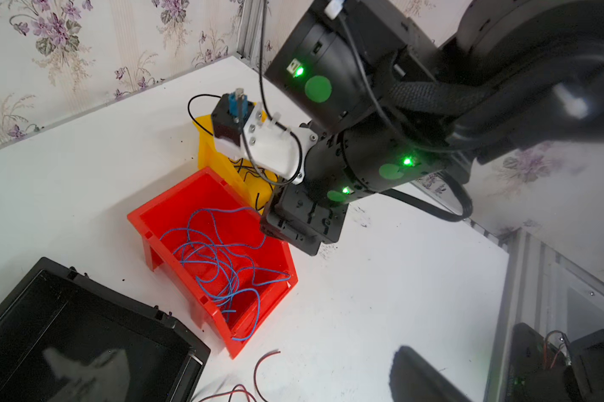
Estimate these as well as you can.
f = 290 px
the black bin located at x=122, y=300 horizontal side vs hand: left
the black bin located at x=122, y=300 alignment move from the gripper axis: left 12.6 cm, then down 11.0 cm
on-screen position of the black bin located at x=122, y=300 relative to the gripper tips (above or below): above
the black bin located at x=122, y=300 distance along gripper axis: 13.4 cm
